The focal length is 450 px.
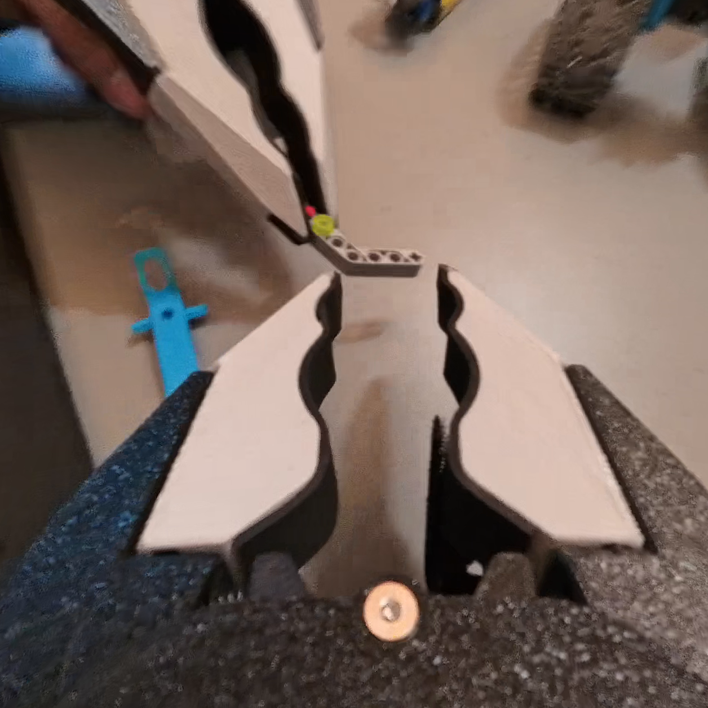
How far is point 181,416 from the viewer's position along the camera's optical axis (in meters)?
0.09

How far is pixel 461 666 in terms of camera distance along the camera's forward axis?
4.9cm

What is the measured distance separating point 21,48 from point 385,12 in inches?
8.25

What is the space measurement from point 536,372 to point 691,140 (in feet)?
0.85

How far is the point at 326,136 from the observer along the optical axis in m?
0.16

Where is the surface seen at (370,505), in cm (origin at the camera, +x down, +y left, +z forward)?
(5.3, -0.7, 16.7)

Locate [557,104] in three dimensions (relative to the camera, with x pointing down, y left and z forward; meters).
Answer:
(-0.148, -0.120, 0.246)

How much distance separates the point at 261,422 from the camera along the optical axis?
84mm

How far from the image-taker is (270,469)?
0.08 meters

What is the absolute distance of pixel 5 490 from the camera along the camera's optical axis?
150mm

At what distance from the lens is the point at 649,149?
239mm

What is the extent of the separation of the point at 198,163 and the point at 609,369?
0.22m

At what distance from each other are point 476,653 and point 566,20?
10.75 inches

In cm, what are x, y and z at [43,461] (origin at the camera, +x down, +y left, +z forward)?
(3.3, 9.6, 15.7)

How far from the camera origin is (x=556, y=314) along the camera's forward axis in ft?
0.65

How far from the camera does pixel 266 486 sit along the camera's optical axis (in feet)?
0.24
